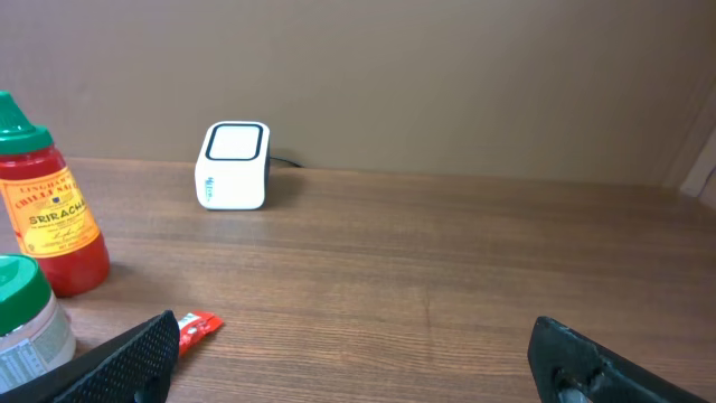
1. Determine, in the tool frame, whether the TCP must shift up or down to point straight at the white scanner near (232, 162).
down
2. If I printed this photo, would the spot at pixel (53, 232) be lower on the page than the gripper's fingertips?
no
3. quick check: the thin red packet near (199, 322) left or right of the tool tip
left
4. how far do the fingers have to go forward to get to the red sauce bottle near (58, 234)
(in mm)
196
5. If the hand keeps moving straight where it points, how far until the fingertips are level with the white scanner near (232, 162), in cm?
38.1
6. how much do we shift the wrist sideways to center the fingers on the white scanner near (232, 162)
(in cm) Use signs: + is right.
-16.3
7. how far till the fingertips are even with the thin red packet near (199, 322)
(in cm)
16.3
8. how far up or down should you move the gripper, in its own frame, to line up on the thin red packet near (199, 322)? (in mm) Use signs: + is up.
-151
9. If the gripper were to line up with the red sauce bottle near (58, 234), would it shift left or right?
left
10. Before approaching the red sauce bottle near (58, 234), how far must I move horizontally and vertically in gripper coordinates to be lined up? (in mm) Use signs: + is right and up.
[-256, -84]
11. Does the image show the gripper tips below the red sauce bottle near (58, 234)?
yes
